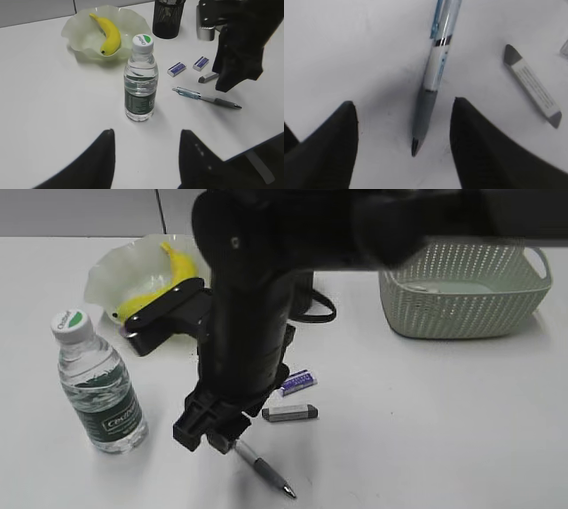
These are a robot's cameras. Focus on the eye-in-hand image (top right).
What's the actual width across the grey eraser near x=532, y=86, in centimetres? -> 1.1
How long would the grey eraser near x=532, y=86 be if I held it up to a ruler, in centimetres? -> 6.4
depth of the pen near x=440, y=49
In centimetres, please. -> 17.2
